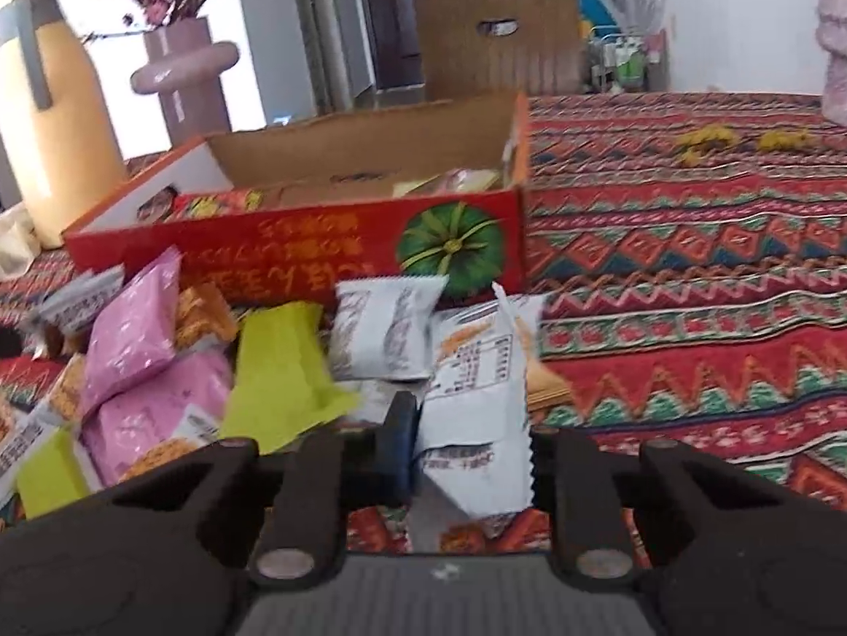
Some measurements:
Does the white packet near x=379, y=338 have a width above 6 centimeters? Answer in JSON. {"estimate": false}
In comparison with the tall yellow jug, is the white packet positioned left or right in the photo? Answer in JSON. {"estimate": "right"}
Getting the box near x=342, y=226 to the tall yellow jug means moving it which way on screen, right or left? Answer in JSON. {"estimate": "left"}
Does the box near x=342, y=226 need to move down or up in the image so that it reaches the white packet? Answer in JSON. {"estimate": "down"}
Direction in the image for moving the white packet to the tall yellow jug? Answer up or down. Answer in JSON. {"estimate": "up"}
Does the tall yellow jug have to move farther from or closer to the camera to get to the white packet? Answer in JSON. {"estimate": "closer"}
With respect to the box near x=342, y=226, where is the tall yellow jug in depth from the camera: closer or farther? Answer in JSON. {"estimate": "farther"}
